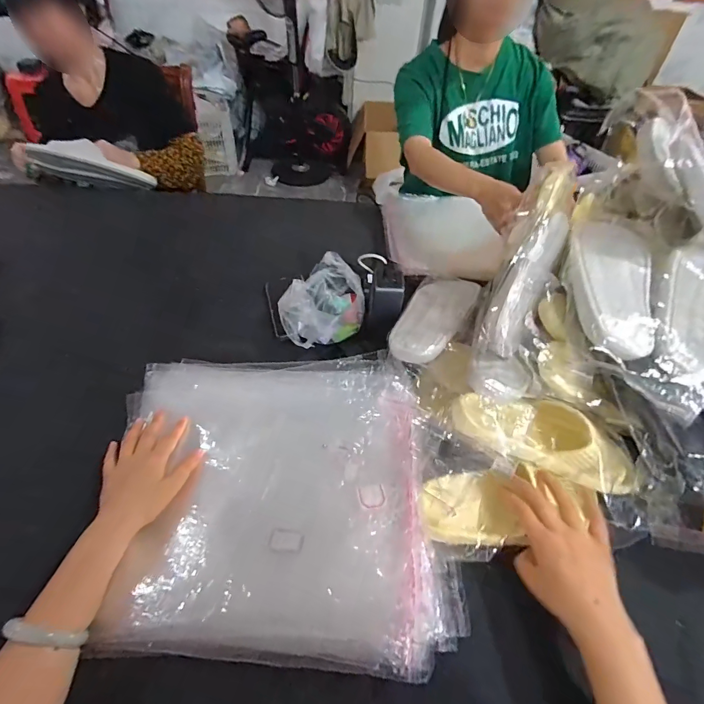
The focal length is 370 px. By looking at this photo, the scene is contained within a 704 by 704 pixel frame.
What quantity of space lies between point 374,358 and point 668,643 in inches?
18.54

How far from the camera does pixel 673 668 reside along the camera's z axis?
0.410 meters

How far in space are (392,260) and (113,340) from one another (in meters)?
0.965

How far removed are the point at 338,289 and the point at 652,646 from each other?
65.5cm

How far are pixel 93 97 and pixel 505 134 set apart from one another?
50.56 inches

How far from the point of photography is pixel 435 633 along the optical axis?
387 mm

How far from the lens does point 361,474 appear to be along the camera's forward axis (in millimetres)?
473

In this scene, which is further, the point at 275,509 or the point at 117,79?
the point at 117,79

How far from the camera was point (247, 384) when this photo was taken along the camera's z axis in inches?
21.35

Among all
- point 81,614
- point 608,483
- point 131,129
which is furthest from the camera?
point 131,129

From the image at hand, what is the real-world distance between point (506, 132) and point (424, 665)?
1152 millimetres

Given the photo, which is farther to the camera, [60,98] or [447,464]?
[60,98]

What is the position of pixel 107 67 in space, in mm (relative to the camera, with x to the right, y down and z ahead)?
(-765, -890, 1170)

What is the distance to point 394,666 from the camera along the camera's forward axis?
1.155 feet

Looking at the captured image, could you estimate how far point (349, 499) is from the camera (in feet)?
1.470

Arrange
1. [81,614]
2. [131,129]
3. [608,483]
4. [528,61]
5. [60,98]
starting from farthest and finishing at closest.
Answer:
[131,129] > [60,98] > [528,61] > [608,483] > [81,614]

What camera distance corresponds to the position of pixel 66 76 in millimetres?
1135

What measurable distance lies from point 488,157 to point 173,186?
3.160 feet

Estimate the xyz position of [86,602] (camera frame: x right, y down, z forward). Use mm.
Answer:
(-265, 250, 373)

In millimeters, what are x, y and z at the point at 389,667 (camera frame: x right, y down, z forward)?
(36, 297, 352)

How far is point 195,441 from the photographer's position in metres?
0.514

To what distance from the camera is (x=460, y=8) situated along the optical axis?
2.871 ft

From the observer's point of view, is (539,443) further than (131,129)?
No
